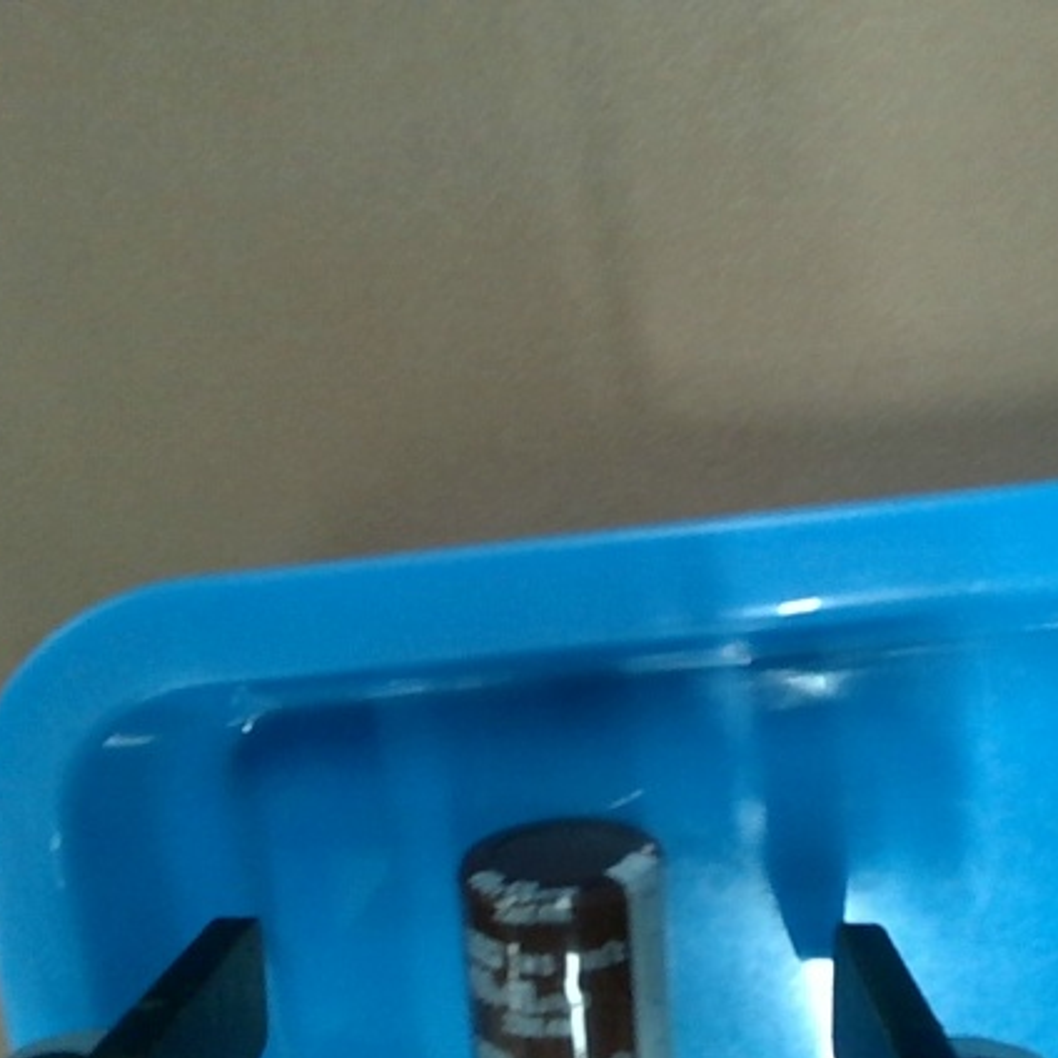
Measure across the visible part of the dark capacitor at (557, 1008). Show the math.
Real size: about 2.7 cm
Edges: (472, 1012), (667, 1004)
Size in pixels = sqrt((667 - 472)^2 + (1012 - 1004)^2) = 195 px
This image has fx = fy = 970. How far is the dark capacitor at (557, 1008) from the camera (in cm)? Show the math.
Distance from the camera = focal length * real size / size in pixels = 970 * 2.7 / 195 = 13.4 cm
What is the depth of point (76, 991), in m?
0.129
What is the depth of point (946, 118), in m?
0.137
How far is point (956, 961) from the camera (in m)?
0.155
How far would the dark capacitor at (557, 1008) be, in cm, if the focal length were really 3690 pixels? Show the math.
Distance from the camera = focal length * real size / size in pixels = 3690 * 2.7 / 195 = 51.1 cm
